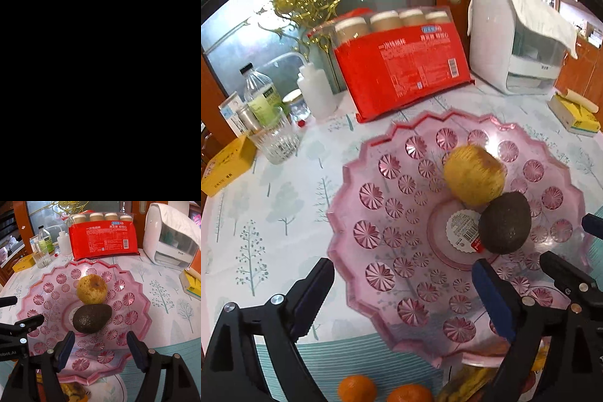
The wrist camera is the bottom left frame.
I want to know how far the surface at (35, 291) is from the camera.
=> Approximately 20.1 cm.
For the pink dish located at (139, 299) and the surface at (85, 234), whose distance to the camera is larger?
=> The surface at (85, 234).
whats closer to the camera the surface at (79, 268) or the surface at (134, 331)
=> The surface at (134, 331).
